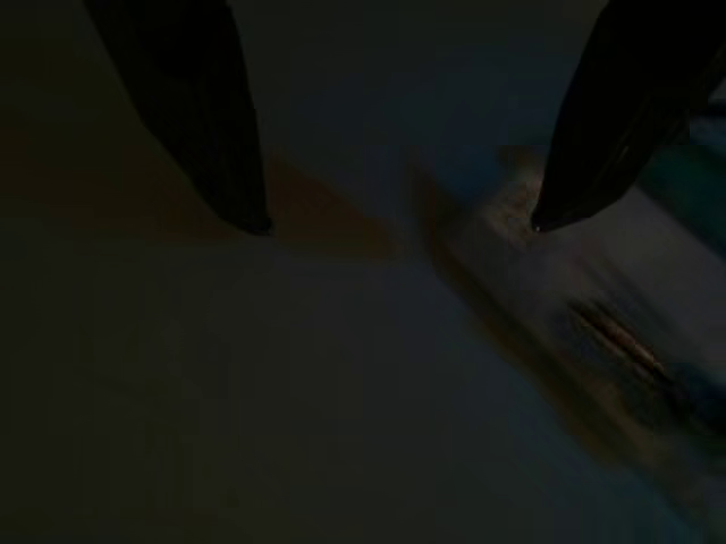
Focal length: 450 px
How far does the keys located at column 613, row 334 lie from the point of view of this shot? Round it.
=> roughly 5 inches
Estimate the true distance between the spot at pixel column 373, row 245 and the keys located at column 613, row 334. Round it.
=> roughly 3 inches
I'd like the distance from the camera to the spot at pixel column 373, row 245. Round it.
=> roughly 5 inches
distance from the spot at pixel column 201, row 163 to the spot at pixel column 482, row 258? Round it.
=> roughly 3 inches
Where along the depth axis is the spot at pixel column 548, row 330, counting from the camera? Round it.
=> roughly 5 inches
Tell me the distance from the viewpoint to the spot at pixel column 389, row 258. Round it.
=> roughly 5 inches
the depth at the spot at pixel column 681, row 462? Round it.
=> roughly 5 inches
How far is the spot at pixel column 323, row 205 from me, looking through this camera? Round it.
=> roughly 5 inches
